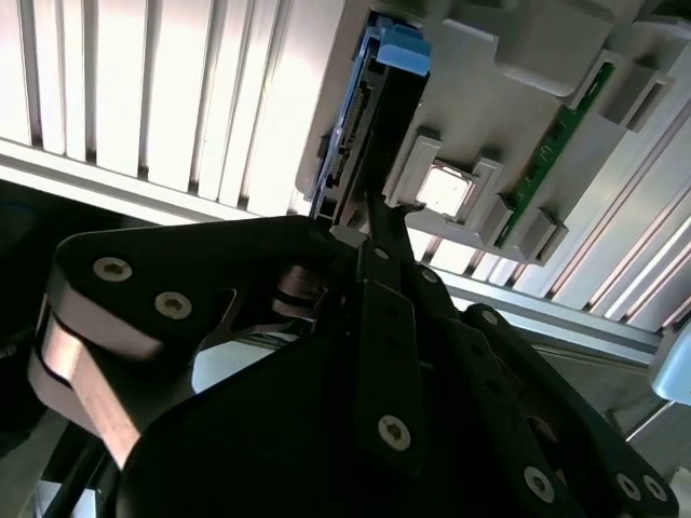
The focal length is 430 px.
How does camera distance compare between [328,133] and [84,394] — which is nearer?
[84,394]

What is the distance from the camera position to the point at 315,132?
301 mm

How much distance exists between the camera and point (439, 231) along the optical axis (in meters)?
0.336

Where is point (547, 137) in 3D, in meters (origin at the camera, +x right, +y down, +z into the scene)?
(0.138, -0.080, 0.287)

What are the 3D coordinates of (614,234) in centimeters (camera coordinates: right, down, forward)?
(21.5, -1.7, 33.6)

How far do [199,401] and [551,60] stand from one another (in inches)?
5.91

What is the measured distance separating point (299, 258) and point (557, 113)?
0.252 m

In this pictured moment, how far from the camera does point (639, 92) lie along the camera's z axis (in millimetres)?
255

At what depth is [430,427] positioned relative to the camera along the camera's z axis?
3.05 inches

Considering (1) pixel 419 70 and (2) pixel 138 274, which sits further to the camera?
(1) pixel 419 70

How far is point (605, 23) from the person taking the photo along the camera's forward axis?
0.136 meters

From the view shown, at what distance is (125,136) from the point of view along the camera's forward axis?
1.029 ft

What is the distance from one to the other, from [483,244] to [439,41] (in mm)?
143

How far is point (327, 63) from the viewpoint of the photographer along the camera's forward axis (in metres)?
0.278

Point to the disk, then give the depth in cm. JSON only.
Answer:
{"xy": [362, 120], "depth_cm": 14.9}

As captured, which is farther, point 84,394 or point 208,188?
point 208,188

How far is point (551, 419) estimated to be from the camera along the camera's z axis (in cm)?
9.7

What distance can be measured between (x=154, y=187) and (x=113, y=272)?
0.947ft
